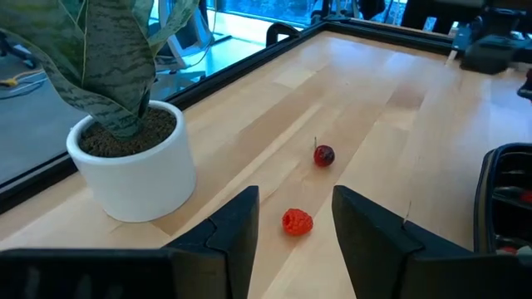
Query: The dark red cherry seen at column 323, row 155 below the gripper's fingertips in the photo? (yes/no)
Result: No.
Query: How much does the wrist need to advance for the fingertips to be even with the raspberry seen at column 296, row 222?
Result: 9.9 cm.
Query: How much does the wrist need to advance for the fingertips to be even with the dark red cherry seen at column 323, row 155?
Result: 18.2 cm.
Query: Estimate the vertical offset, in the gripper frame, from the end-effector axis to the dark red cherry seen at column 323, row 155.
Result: Down: 5.0 cm.
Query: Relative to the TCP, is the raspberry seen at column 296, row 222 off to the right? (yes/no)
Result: Yes.
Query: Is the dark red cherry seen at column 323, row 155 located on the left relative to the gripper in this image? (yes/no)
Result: No.
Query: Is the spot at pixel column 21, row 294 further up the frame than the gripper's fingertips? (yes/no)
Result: No.
